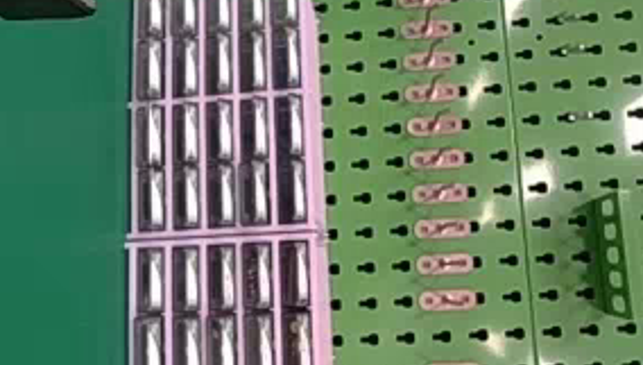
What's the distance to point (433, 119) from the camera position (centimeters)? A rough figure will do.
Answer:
Roughly 71 cm.
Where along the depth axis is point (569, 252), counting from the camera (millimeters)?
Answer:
Around 661 mm.
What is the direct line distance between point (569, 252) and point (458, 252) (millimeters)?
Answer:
152 mm
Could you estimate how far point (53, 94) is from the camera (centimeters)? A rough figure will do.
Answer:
47 cm, roughly.
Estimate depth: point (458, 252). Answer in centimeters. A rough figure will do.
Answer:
I'd say 68 cm.
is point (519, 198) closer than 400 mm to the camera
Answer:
No.
